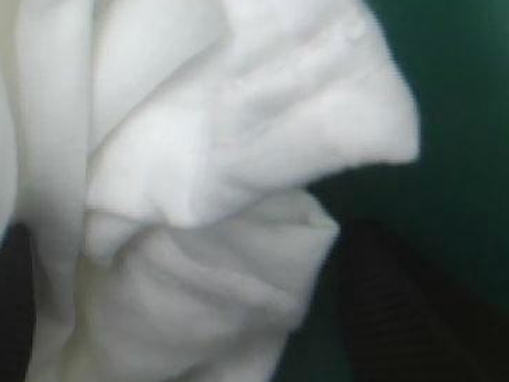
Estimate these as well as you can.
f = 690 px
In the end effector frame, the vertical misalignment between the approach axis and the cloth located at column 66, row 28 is 1.8in up.
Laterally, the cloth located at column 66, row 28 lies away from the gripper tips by 0.7in to the left.
